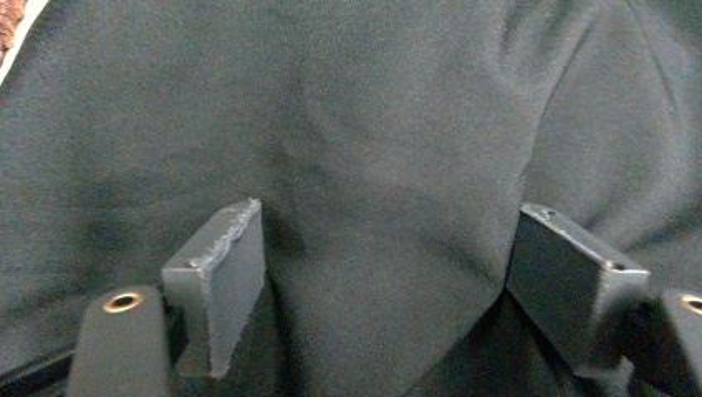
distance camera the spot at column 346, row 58 approx. 12 centimeters
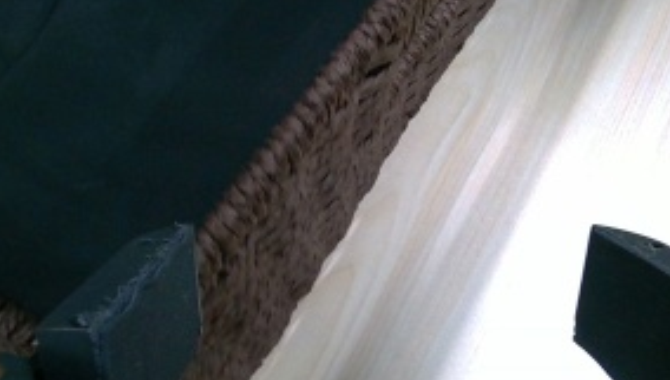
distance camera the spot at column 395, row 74 approx. 18 centimeters
